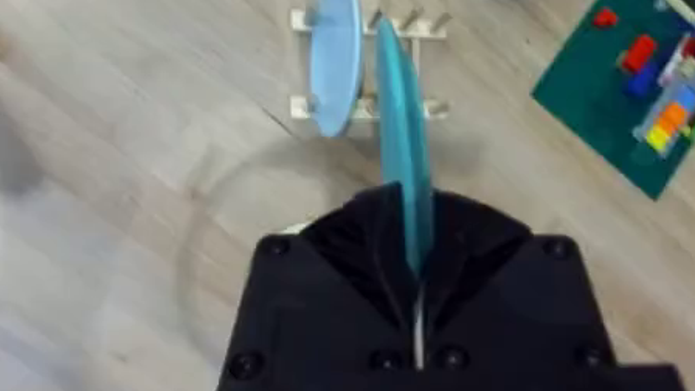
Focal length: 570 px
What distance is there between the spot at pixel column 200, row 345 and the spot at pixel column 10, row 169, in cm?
18.8 cm
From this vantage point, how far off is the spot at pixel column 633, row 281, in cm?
50.9 cm
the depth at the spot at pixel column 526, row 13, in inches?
18.9 in
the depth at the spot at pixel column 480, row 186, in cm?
48.4 cm
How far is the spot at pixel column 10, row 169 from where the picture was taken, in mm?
436 mm
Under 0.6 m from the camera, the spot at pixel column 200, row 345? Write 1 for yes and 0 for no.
1
